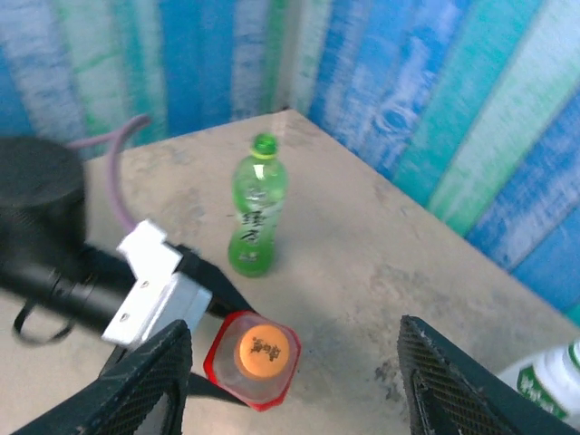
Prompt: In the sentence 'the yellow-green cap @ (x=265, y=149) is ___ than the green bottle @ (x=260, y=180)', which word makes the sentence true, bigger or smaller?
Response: smaller

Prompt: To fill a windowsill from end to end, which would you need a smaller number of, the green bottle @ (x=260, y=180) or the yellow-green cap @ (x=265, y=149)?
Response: the green bottle

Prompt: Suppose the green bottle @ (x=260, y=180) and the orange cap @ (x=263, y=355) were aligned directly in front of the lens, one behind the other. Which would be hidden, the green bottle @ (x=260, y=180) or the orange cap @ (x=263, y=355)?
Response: the green bottle

